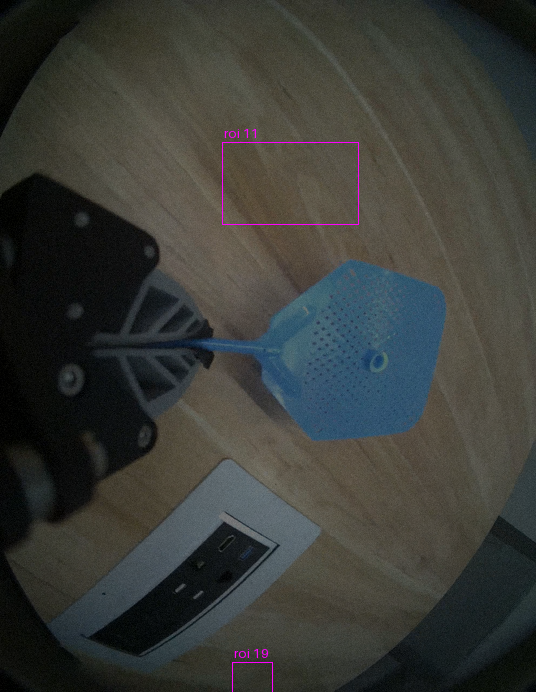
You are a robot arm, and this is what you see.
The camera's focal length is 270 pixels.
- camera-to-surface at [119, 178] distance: 13 cm
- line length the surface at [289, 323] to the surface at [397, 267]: 14 cm
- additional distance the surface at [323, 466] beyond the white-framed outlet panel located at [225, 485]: 3 cm
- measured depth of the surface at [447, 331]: 26 cm
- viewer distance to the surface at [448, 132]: 24 cm
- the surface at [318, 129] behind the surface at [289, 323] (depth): 4 cm
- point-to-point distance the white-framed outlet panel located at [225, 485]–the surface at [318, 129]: 26 cm
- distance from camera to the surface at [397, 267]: 22 cm
